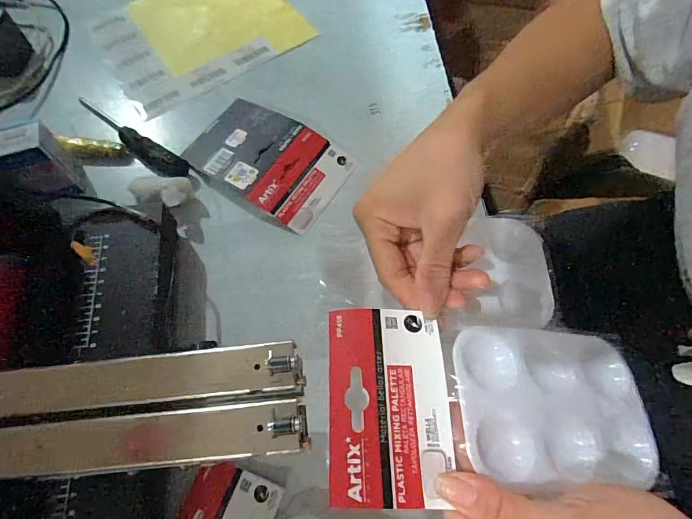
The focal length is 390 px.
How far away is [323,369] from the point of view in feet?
1.035

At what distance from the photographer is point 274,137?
1.277ft

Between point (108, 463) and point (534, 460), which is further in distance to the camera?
point (534, 460)

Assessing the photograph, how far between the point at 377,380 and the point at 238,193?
0.234 m

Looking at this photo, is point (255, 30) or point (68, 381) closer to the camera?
point (68, 381)

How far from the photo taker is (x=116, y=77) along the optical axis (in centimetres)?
43.2

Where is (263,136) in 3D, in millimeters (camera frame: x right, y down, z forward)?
(-85, -125, 390)

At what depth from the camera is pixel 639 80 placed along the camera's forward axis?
0.956ft

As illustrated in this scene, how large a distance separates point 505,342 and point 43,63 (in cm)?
55.9

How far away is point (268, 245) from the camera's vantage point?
0.357 metres

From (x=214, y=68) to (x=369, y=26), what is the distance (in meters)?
0.197

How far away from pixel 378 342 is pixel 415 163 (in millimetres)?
105

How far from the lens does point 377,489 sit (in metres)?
0.191

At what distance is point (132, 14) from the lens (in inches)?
18.48

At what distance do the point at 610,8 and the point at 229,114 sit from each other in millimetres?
331

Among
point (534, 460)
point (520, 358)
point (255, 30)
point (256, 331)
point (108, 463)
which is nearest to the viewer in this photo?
point (108, 463)

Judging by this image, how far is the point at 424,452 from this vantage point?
203 millimetres

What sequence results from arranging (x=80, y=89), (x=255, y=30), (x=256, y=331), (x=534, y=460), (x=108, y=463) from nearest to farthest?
1. (x=108, y=463)
2. (x=534, y=460)
3. (x=256, y=331)
4. (x=80, y=89)
5. (x=255, y=30)

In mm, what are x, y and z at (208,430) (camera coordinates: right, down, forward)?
(-71, 88, 195)

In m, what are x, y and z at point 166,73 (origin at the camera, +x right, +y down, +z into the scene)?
(-0.211, -0.218, 0.438)

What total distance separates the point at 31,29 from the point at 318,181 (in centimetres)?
42.8

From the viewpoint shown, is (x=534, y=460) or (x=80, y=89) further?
(x=80, y=89)

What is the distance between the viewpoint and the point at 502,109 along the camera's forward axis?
247 mm
